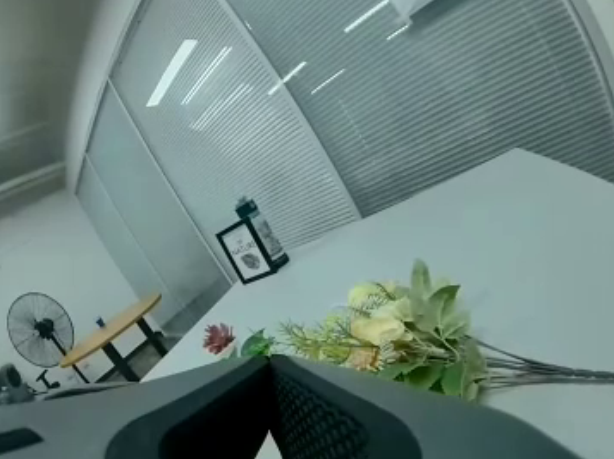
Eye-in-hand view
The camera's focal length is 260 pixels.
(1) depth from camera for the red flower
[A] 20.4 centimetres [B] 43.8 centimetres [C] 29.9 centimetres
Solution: [B]
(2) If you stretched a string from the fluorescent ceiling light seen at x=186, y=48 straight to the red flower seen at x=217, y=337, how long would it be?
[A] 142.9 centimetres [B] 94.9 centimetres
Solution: [A]
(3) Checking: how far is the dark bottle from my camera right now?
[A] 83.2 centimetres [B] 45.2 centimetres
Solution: [A]
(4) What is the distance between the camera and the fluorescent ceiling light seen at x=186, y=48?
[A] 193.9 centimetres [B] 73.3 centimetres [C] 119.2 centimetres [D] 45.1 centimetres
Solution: [C]
